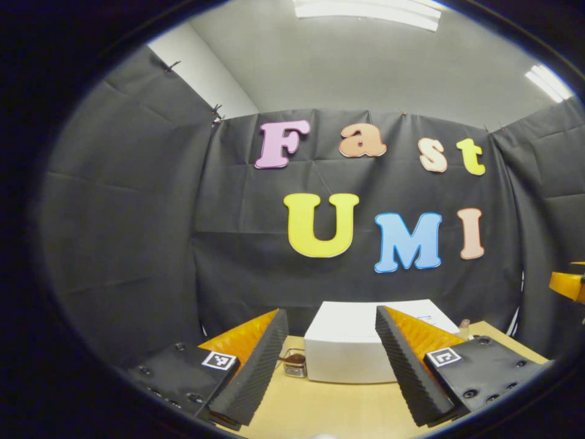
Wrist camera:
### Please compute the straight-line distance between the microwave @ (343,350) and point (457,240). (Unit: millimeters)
852 millimeters.

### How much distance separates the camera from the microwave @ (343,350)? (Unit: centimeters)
39.0 centimeters.

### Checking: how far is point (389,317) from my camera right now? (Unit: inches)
4.2 inches.

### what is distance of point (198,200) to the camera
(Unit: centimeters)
97.1 centimeters.

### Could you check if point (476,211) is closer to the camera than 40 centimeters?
No.

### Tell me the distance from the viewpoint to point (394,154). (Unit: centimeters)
89.6 centimeters.

